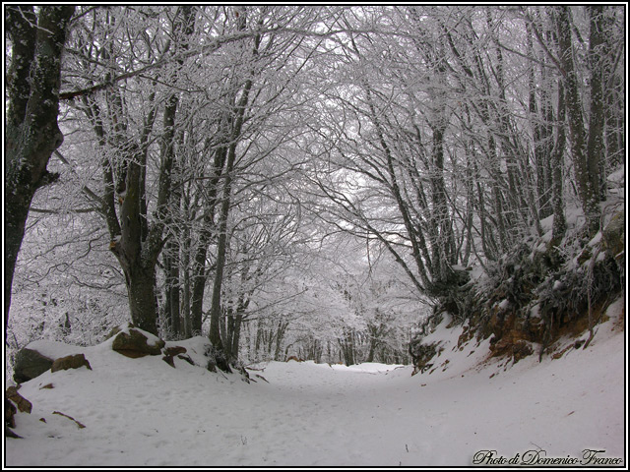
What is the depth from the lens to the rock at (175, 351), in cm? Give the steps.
Edges: (163, 352), (186, 349)
Real size parallel to the image plane ≈ 40.6 cm
Size in pixels = √((186 − 163)² + (352 − 349)²) = 23 px
Focal length ≈ 360 px
Depth = focal length × real size ÷ size in pixels = 360 × 40.6 ÷ 23 = 635.5 cm
